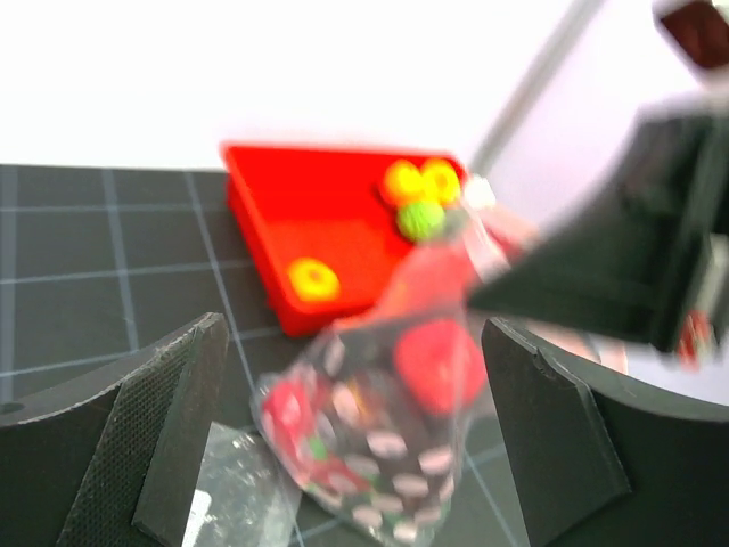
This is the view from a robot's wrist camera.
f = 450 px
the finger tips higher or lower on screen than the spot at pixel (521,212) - Lower
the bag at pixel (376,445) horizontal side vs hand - Right
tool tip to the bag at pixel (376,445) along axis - 3 cm
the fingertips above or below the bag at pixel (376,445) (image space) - Above
